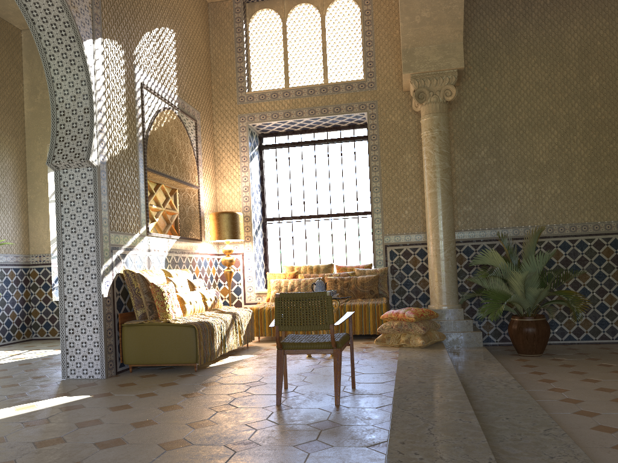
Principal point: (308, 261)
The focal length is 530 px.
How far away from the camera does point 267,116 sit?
1252 centimetres

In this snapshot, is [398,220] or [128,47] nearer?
[128,47]

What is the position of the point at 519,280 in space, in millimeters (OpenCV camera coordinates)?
(3786, 348, 9620)

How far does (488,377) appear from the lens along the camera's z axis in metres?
7.53

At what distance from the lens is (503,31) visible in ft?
37.9

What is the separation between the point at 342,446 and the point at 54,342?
10811 mm

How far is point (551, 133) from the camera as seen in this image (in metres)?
11.4

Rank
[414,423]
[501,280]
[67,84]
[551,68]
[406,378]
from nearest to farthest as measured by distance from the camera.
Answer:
[414,423]
[406,378]
[67,84]
[501,280]
[551,68]

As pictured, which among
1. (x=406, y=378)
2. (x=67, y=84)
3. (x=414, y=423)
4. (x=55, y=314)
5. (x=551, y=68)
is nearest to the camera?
(x=414, y=423)

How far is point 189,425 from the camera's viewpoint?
16.8ft

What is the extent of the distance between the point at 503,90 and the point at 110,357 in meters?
9.51

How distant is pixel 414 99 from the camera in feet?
35.8

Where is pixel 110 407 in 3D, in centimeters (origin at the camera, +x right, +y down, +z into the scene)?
(-223, 164, 599)

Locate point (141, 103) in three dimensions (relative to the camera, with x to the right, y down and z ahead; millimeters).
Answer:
(-2908, -2735, 9280)

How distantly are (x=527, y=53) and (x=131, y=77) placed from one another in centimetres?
818

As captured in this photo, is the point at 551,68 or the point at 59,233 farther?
the point at 551,68

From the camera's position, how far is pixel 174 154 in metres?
10.5

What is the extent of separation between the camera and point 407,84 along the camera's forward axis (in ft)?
37.6

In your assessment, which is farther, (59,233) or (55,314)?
(55,314)

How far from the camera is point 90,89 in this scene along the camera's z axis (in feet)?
25.5

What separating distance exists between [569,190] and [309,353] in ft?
26.5

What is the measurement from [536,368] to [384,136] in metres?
5.93

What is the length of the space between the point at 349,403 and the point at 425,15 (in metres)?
8.08
